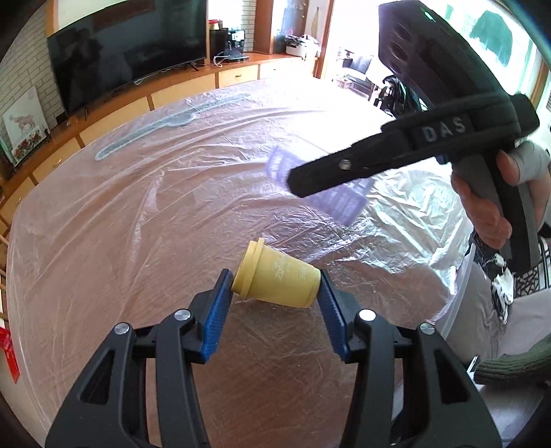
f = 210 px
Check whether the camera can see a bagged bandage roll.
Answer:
nope
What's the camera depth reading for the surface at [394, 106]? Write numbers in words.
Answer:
one hundred forty-two centimetres
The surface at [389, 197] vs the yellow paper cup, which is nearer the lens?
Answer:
the yellow paper cup
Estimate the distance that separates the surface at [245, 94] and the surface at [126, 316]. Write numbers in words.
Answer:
thirty-five centimetres
